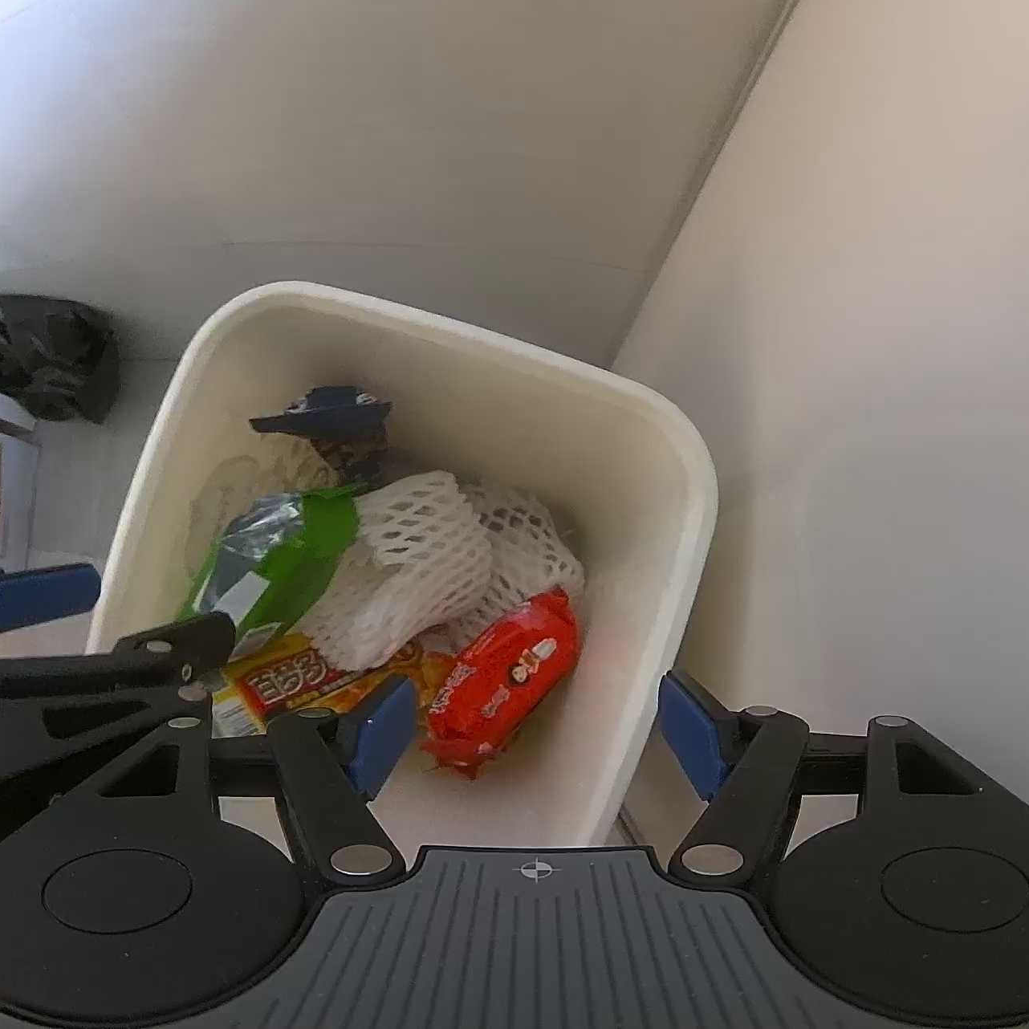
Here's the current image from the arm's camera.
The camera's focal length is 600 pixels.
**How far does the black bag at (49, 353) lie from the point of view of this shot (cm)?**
Close to 47.8 cm.

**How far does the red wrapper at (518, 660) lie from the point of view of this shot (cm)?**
Close to 28.6 cm.

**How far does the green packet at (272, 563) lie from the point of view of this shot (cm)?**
Close to 22.8 cm.

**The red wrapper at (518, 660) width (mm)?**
Just about 45 mm.

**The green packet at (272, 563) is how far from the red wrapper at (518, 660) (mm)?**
They're about 124 mm apart.

